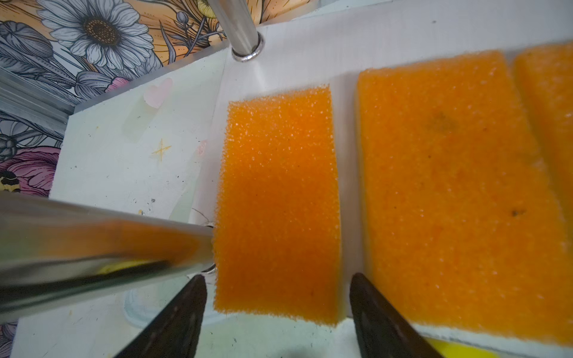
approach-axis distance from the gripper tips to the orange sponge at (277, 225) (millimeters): 20
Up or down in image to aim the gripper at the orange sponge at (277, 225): up
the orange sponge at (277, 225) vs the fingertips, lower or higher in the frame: higher
